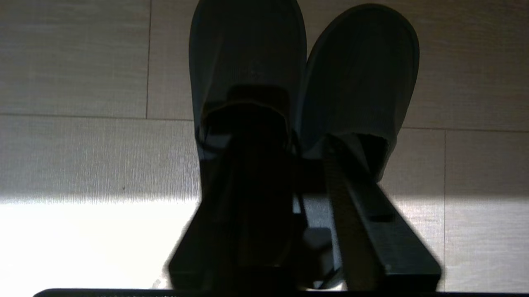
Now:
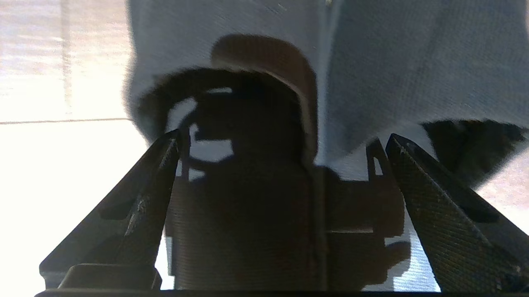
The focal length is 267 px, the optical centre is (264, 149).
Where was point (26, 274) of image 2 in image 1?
[122, 208]
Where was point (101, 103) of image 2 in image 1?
[170, 113]
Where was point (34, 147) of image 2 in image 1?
[131, 136]
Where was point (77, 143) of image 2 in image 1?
[155, 135]
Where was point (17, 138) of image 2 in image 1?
[122, 130]
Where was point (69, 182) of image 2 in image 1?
[149, 157]
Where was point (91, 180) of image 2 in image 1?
[162, 157]
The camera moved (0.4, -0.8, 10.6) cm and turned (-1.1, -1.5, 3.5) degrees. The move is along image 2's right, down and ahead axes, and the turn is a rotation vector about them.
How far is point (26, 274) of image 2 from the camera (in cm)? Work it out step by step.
Same point in image 1: (122, 208)
Lens distortion: small
Without the rotation = (122, 208) rotated by (1.1, 1.5, -3.5) degrees = (135, 210)
Shift in x = 135 − 26 = 109 px
Pixels from centre = 135 − 264 = -129 px
Depth = (focal length × move right − pixels from centre × move ahead) / shift = (267 × 0.4 − (-129) × 10.6) / 109 = (106.8 − (-1367.4)) / 109 = 1474.2 / 109 = 13.5 cm
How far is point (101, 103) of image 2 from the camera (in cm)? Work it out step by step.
Same point in image 1: (170, 113)
Lens distortion: small
Without the rotation = (170, 113) rotated by (1.1, 1.5, -3.5) degrees = (175, 114)
Shift in x = 175 − 101 = 74 px
Pixels from centre = 175 − 264 = -89 px
Depth = (focal length × move right − pixels from centre × move ahead) / shift = (267 × 0.4 − (-89) × 10.6) / 74 = (106.8 − (-943.4)) / 74 = 1050.2 / 74 = 14.2 cm
